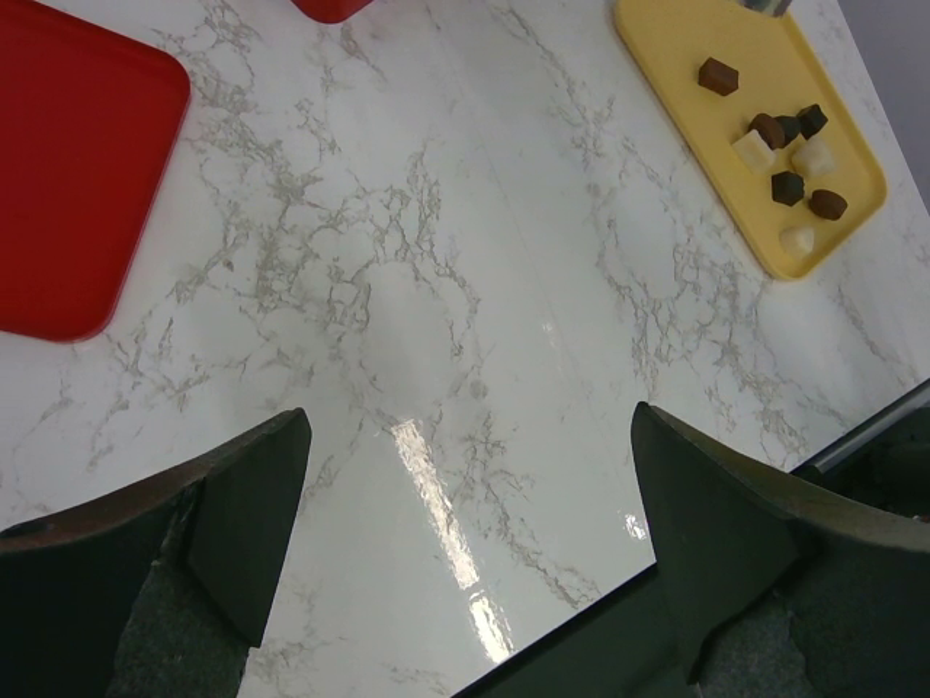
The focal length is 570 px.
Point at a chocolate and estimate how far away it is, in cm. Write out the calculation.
Location: (715, 76)
Endpoints: (700, 68), (736, 86)
Span in pixels = sqrt((736 - 700)^2 + (86 - 68)^2) = 40 px
True span ≈ 3.9 cm
Distance = focal length * true span / span in pixels = 570 * 3.9 / 40 = 55.6 cm
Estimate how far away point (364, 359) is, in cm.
36.5
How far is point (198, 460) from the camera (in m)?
0.105
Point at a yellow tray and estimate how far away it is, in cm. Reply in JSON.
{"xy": [670, 35], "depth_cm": 52.4}
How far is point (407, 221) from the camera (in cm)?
39.3
